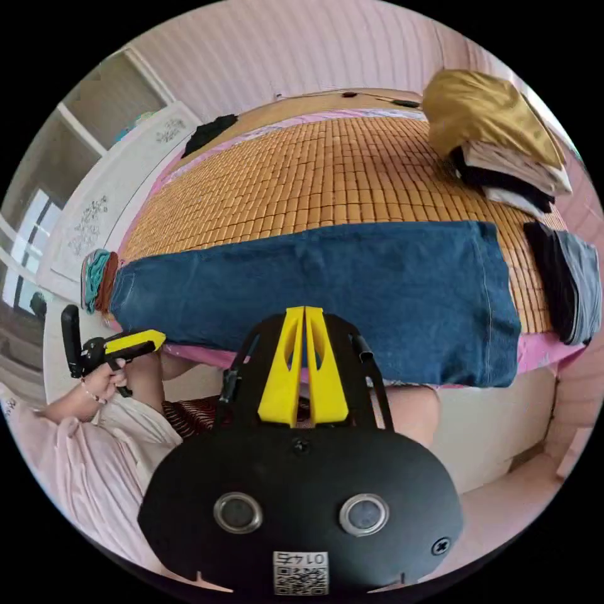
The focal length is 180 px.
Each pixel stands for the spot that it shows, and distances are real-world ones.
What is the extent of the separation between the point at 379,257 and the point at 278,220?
0.654 ft

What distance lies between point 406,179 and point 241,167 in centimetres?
48.8

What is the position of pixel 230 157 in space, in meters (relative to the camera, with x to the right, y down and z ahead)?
(-0.293, -0.601, 0.510)

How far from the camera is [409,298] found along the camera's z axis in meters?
0.20

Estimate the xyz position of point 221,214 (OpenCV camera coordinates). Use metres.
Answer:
(-0.208, -0.236, 0.377)

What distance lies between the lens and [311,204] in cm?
29.7

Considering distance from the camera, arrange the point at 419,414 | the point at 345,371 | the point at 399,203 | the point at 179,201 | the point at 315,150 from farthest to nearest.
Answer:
the point at 179,201 → the point at 315,150 → the point at 399,203 → the point at 419,414 → the point at 345,371

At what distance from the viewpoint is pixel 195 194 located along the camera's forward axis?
1.553ft

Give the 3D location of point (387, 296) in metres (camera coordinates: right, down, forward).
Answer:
(0.106, -0.017, 0.211)

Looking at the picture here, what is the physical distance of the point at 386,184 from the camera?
269 millimetres

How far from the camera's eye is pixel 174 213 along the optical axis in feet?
1.58

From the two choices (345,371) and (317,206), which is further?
(317,206)

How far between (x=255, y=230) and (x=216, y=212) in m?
0.18

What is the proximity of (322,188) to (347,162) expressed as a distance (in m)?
0.11

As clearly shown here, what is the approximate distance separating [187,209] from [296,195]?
1.310 ft

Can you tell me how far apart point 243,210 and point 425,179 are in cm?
40.1

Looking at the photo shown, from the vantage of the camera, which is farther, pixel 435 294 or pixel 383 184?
pixel 383 184

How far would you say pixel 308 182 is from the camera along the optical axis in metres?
0.33

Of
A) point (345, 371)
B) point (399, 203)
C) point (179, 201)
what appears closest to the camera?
point (345, 371)

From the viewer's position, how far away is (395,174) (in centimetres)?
27.3

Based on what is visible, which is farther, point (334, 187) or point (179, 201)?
point (179, 201)

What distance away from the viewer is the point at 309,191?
31.3 cm

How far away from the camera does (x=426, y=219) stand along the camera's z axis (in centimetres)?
22.7
